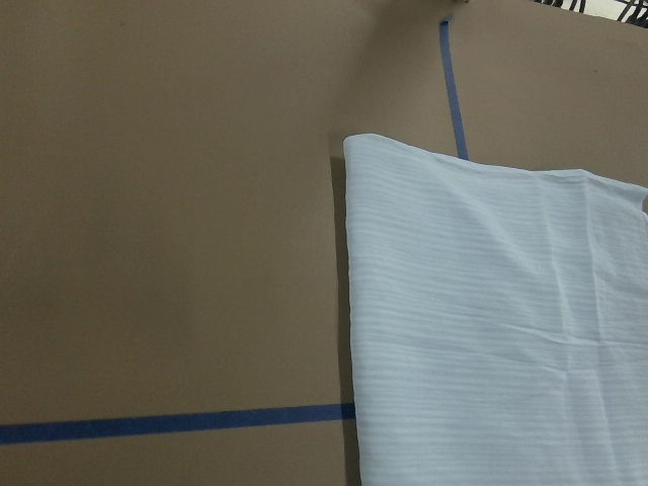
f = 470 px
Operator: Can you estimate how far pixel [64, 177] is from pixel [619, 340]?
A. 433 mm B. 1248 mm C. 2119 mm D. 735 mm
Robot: A
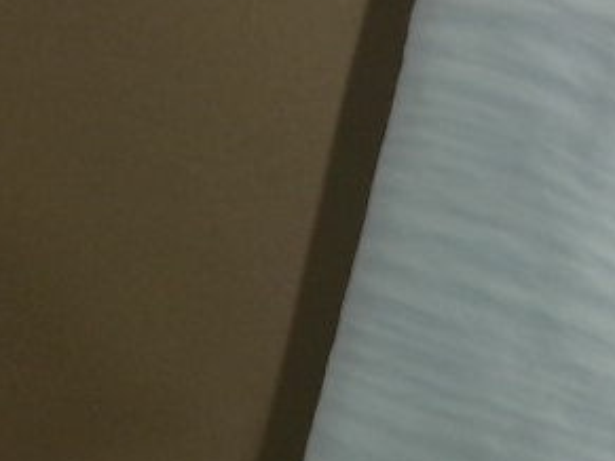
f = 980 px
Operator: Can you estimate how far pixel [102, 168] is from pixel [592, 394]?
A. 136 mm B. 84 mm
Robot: B
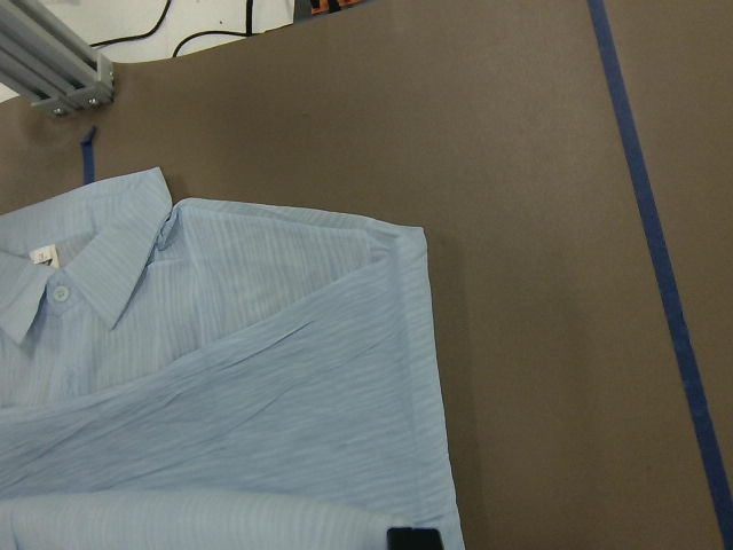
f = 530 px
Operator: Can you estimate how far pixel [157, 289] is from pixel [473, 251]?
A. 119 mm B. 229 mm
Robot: B
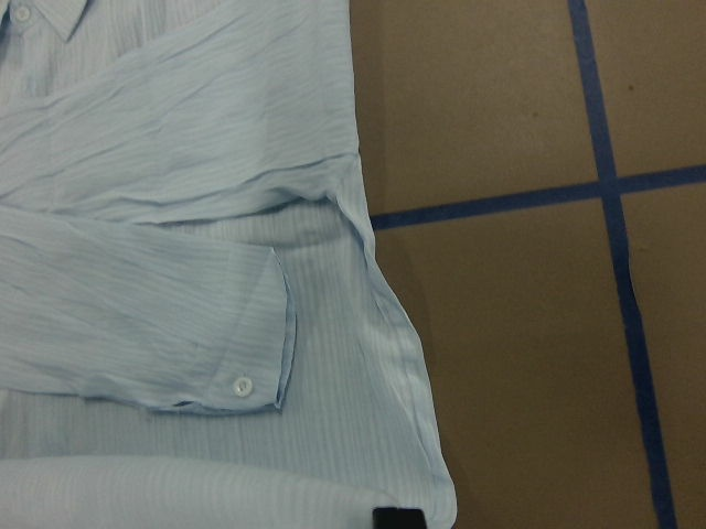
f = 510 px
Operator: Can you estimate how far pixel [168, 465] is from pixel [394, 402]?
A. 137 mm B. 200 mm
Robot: A
